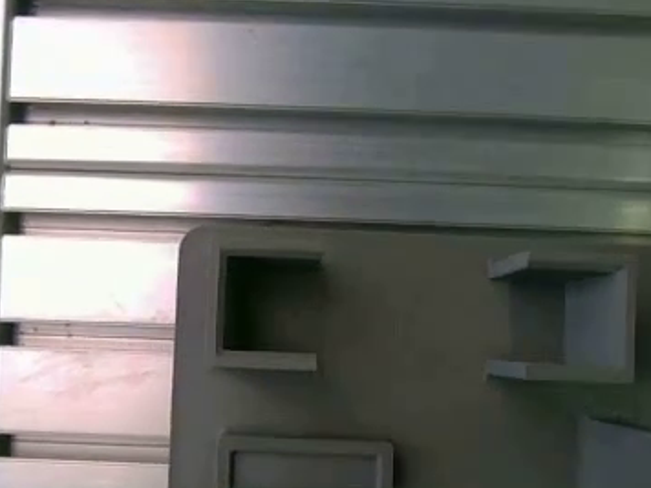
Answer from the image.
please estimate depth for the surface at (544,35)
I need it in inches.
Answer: around 10.9in
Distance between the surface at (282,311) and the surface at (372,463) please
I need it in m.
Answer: around 0.060m
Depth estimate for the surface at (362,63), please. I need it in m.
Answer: around 0.271m
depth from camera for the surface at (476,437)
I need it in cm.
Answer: around 25.0cm
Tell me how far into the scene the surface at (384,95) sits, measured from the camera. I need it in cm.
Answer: around 27.0cm
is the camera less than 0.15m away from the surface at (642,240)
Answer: nope
